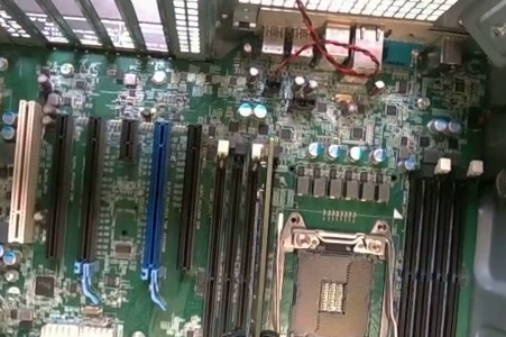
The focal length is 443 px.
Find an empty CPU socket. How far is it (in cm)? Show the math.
Location: (328, 287)
Edge pixels: (295, 294), (369, 300)
Size in the image = sqrt((369 - 295)**2 + (300 - 294)**2) = 74 px
Physical size ~ 4.8 cm
Distance = focal length * physical size / size in the image = 443 * 4.8 / 74 = 28.7 cm
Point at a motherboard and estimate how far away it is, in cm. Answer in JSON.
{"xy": [127, 219], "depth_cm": 27.9}
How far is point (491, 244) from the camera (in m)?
0.276
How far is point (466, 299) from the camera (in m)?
0.283
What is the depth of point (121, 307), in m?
0.279
